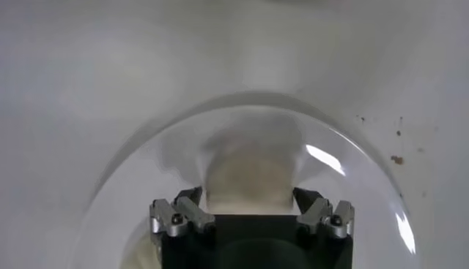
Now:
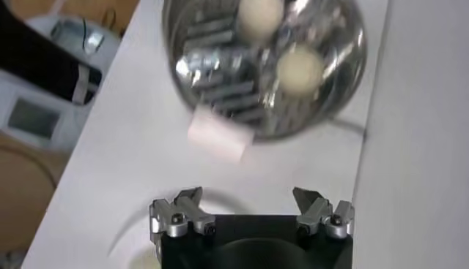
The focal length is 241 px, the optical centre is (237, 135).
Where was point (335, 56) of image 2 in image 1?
out of view
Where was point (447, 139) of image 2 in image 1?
out of view
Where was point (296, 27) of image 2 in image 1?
out of view
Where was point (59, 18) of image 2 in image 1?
out of view
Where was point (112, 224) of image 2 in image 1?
[78, 185]
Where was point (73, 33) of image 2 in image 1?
out of view
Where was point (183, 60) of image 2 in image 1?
out of view
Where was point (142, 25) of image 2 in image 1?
out of view
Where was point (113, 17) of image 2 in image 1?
out of view
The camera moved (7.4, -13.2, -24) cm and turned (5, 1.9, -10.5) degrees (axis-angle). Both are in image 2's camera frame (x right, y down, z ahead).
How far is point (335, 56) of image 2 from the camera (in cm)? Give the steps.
Same point in image 1: out of view, so can't triangulate
Depth: about 35.3 cm
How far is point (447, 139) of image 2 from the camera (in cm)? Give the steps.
Same point in image 1: out of view, so can't triangulate
Depth: about 50.0 cm
